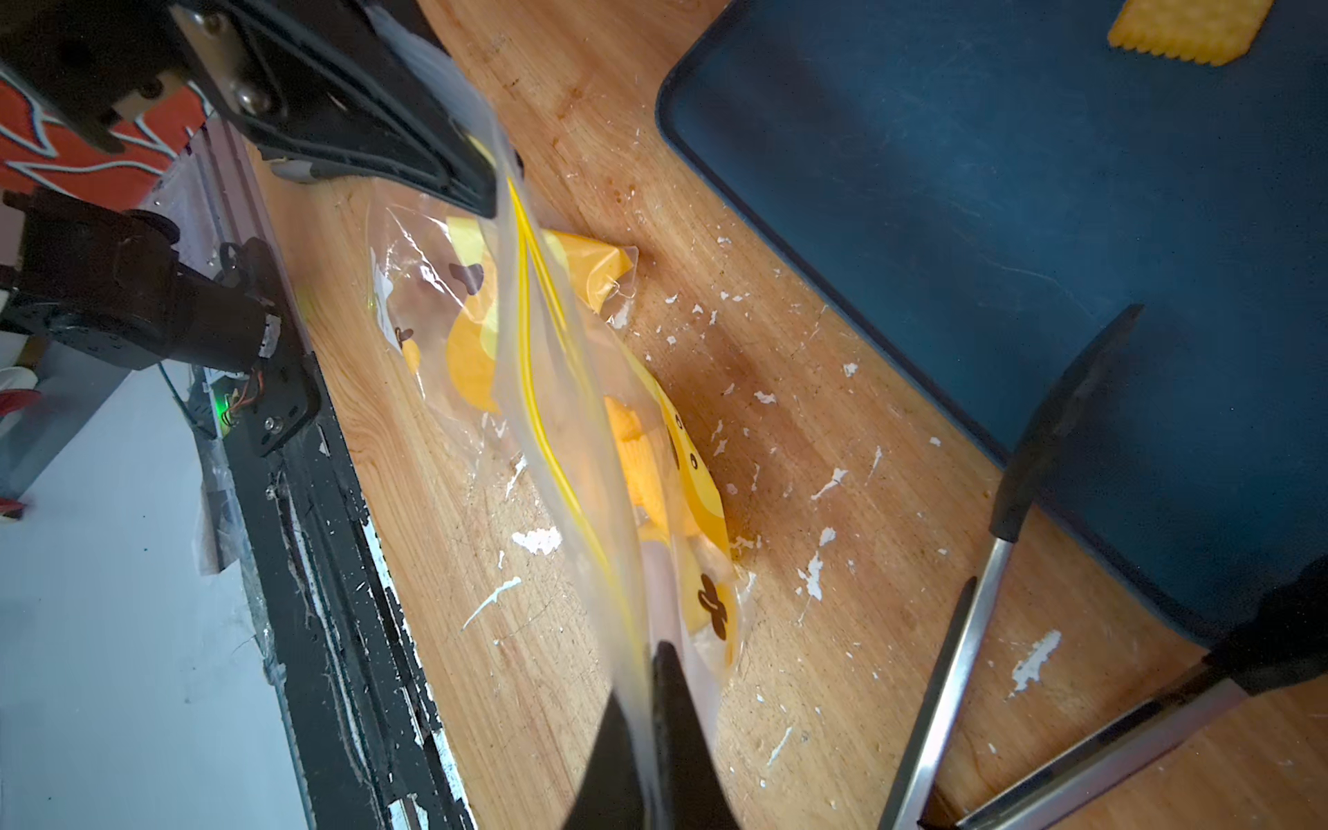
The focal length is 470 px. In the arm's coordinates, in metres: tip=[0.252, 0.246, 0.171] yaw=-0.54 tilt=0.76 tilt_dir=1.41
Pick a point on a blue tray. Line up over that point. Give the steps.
Blue tray: at (998, 177)
Where the gripper would land: (753, 581)
Offset right in the picture ≈ 0.129 m
Offset up in the picture ≈ 0.182 m
Picture right, in the arm's axes = (cos(yaw), sin(yaw)) = (cos(-0.54), sin(-0.54)) = (0.858, -0.514)
Picture up, in the arm's axes = (-sin(yaw), cos(yaw)) = (0.514, 0.858)
Move = offset right * picture right + offset up * picture up = 0.129 * (0.858, -0.514) + 0.182 * (0.514, 0.858) = (0.204, 0.090) m
Goal = tip + move = (0.252, 0.246) + (0.204, 0.090) = (0.456, 0.336) m
Length of the move = sqrt(0.204^2 + 0.090^2) = 0.223 m
Lined up before the move (within 0.02 m)? 0.223 >= 0.02, so no
